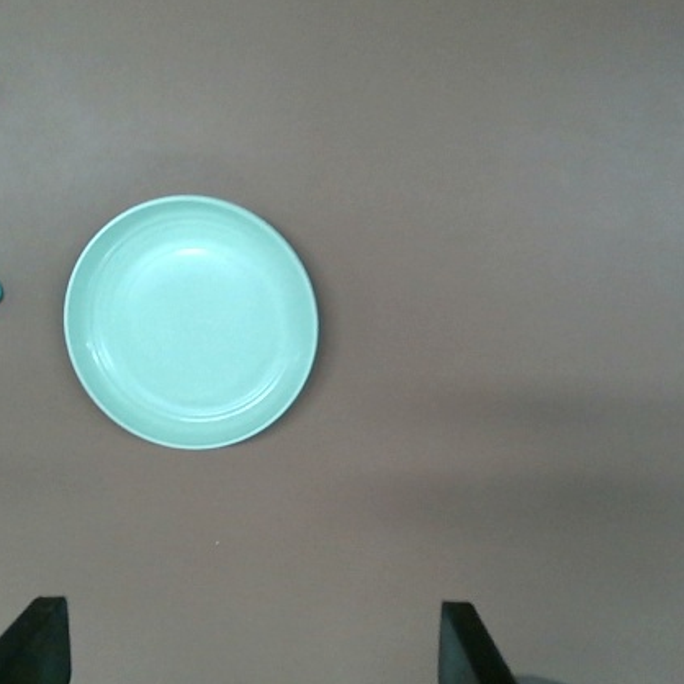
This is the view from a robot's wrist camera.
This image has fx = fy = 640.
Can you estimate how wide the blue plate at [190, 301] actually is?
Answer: 19.8 cm
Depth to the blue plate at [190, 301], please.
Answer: 50.8 cm
